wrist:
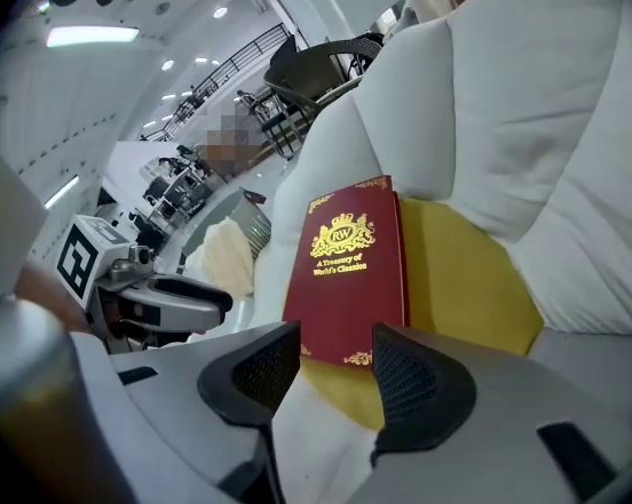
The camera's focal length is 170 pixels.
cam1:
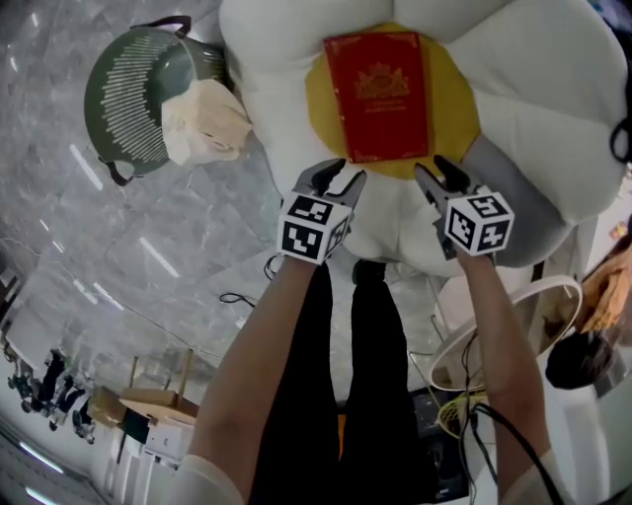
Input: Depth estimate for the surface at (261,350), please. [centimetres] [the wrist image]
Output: 6.7
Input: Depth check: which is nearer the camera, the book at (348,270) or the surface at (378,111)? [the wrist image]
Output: book at (348,270)
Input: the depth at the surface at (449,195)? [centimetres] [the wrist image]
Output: 21.6
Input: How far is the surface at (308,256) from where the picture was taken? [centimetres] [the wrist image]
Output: 27.2
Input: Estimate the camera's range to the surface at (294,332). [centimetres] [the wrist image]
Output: 9.7
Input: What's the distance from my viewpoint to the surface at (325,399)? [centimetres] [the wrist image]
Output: 19.5
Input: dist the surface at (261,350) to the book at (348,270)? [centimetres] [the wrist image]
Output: 16.2
